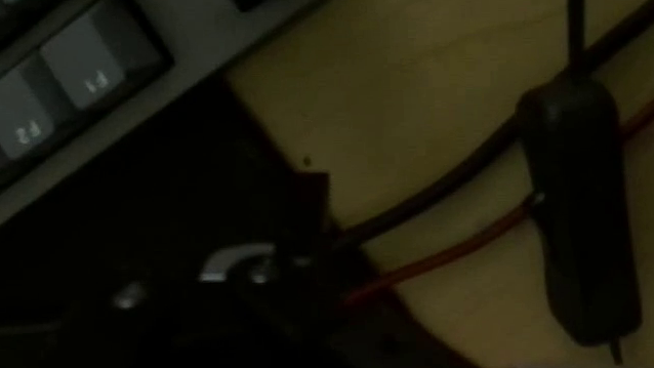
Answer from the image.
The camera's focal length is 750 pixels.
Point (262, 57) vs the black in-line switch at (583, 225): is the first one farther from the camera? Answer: Yes
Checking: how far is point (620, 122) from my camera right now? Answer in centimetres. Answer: 14.8 cm
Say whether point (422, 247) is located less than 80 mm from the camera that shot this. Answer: No
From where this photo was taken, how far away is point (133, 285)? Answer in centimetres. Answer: 11.3 cm
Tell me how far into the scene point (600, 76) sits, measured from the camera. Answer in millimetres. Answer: 161 mm
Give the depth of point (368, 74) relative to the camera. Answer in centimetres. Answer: 17.3 cm
